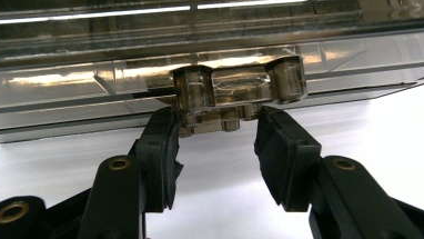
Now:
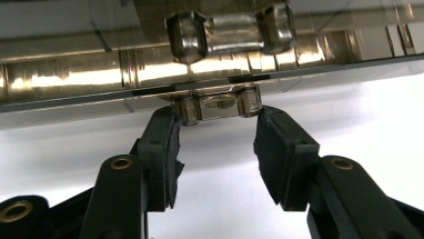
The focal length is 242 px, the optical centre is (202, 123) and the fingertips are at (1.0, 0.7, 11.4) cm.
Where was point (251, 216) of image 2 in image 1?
[251, 219]
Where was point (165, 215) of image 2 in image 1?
[164, 217]
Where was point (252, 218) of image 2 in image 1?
[252, 221]
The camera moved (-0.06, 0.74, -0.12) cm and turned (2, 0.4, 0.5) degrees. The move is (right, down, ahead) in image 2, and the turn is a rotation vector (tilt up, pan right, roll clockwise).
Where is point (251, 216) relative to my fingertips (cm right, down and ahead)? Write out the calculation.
Match in image 1: (251, 219)
Lens distortion: small, but the shift is too small to rely on once the turn is undone
Depth by eye ≈ 14.8 cm
Right of the camera = (x - centre x) * depth / focal length = (251 - 202) * 14.8 / 242 = 3.0 cm
Down from the camera = (y - centre y) * depth / focal length = (216 - 123) * 14.8 / 242 = 5.7 cm
Offset = (right, down, depth) - fingertips = (3.0, 5.7, 14.8) - (1.0, 0.7, 11.4) = (2.0, 5.0, 3.4) cm
Between the fingers? no
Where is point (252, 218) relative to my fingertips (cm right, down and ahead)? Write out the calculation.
Match in image 1: (252, 221)
Lens distortion: small, but the shift is too small to rely on once the turn is undone
Depth by eye ≈ 14.8 cm
Right of the camera = (x - centre x) * depth / focal length = (252 - 202) * 14.8 / 242 = 3.1 cm
Down from the camera = (y - centre y) * depth / focal length = (218 - 123) * 14.8 / 242 = 5.8 cm
Offset = (right, down, depth) - fingertips = (3.1, 5.8, 14.8) - (1.0, 0.7, 11.4) = (2.1, 5.1, 3.4) cm
Between the fingers? no
